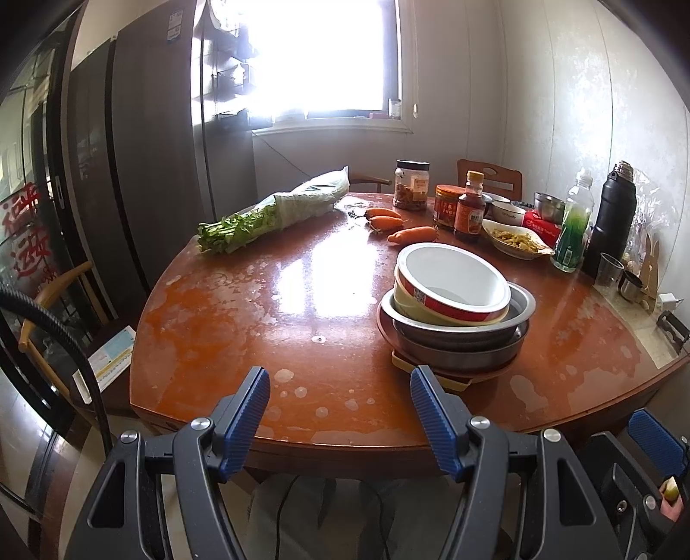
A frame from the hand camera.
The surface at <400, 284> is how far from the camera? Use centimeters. 21.5
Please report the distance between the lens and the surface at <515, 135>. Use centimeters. 109.7
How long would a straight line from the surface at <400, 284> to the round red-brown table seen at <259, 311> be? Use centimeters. 18.8
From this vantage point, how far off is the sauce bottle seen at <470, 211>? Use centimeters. 47.7
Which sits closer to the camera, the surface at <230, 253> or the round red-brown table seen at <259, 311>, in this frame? round red-brown table seen at <259, 311>
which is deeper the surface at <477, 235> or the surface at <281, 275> surface at <477, 235>
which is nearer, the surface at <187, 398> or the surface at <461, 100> surface at <187, 398>
